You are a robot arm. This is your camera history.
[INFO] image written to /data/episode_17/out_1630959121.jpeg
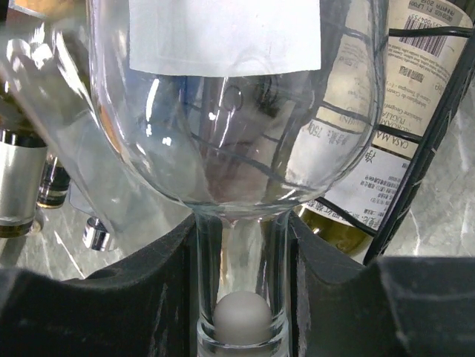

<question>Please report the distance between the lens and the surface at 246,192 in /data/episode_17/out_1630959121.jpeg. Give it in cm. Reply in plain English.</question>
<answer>The distance from the camera to the surface at 246,192 in /data/episode_17/out_1630959121.jpeg is 10.9 cm.</answer>
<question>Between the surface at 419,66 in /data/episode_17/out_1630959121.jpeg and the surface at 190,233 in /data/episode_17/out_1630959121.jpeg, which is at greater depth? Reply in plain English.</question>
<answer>Out of the surface at 419,66 in /data/episode_17/out_1630959121.jpeg and the surface at 190,233 in /data/episode_17/out_1630959121.jpeg, the one further from the camera is the surface at 419,66 in /data/episode_17/out_1630959121.jpeg.</answer>
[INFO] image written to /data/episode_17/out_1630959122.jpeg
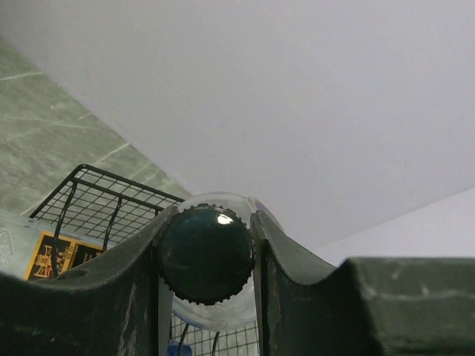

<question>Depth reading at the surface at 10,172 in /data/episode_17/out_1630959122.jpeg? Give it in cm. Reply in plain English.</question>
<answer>The estimated depth of the surface at 10,172 in /data/episode_17/out_1630959122.jpeg from the camera is 34.0 cm.</answer>
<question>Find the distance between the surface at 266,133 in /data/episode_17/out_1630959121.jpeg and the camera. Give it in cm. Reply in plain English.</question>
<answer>From the lens, the surface at 266,133 in /data/episode_17/out_1630959121.jpeg is about 10.4 cm away.</answer>
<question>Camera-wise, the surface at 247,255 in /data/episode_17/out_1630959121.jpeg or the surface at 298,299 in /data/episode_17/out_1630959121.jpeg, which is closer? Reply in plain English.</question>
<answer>Between the surface at 298,299 in /data/episode_17/out_1630959121.jpeg and the surface at 247,255 in /data/episode_17/out_1630959121.jpeg, the nearer to the camera turns out to be the surface at 298,299 in /data/episode_17/out_1630959121.jpeg.</answer>
